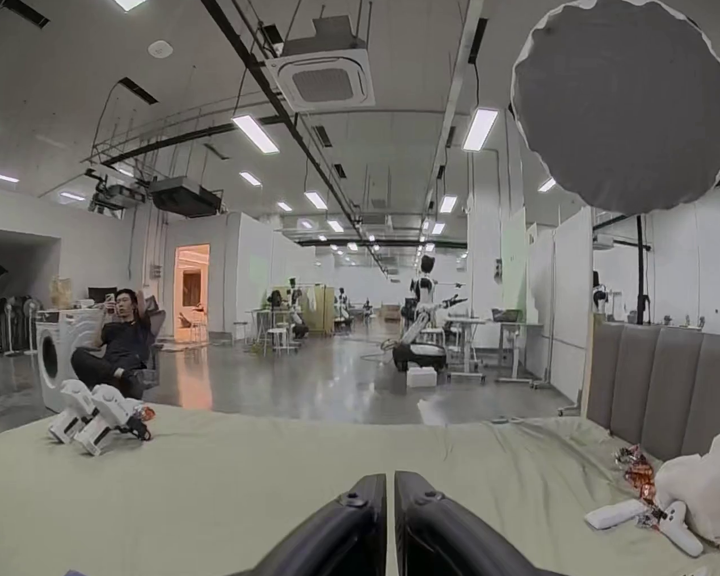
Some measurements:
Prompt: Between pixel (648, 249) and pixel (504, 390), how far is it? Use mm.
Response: Around 6306 mm

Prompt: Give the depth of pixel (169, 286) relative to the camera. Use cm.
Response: Around 680.5 cm

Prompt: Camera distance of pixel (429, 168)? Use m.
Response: Around 7.200 m

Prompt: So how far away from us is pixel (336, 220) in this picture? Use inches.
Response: Around 310.0 in

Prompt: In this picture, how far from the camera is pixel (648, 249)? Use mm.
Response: Around 5627 mm

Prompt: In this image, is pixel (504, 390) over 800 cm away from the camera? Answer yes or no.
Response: No

